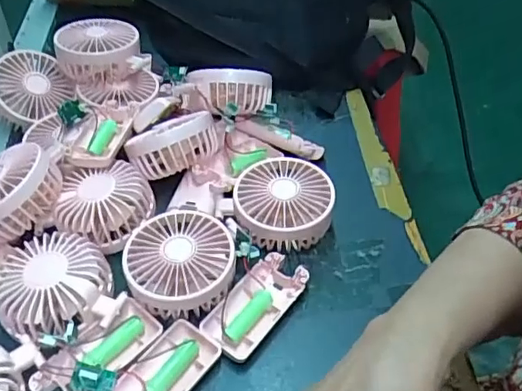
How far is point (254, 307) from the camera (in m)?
0.420
